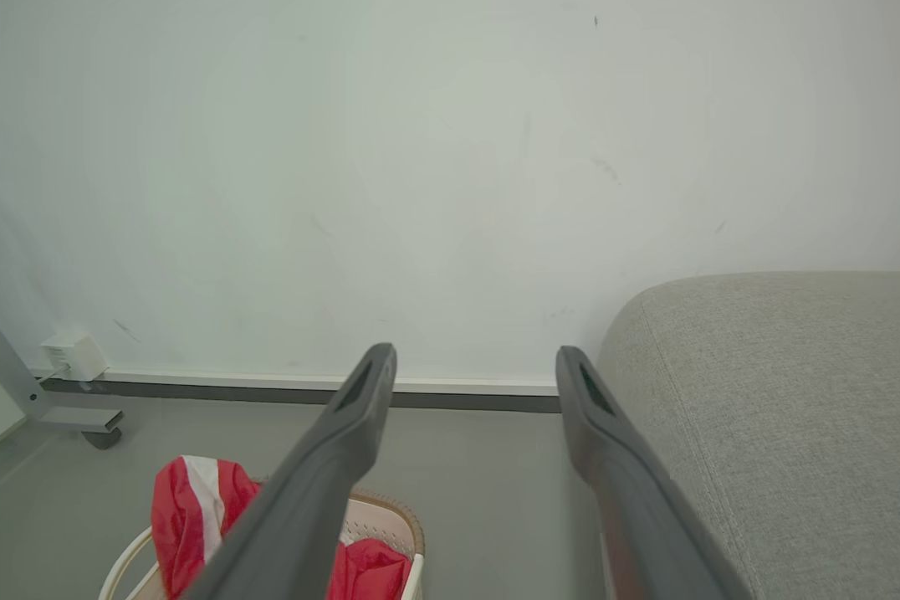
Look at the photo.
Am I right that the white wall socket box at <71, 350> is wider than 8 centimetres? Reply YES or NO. YES
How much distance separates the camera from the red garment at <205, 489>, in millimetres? 448 millimetres
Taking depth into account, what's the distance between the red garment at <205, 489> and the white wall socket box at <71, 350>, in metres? 0.624 metres
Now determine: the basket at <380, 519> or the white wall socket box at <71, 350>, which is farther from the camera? the white wall socket box
